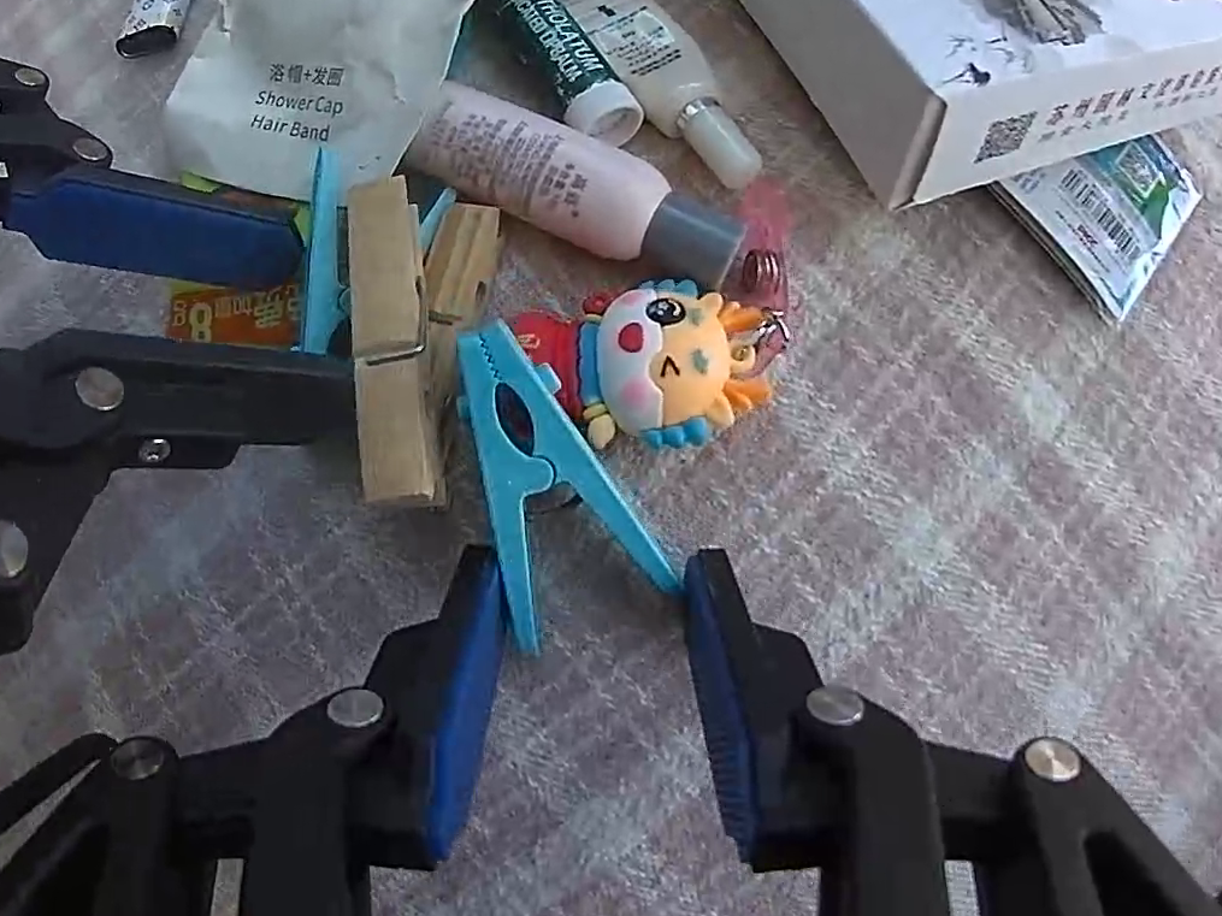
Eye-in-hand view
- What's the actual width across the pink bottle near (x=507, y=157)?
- Just about 1.9 centimetres.
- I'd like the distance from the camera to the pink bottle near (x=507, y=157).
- The depth is 13.4 centimetres.
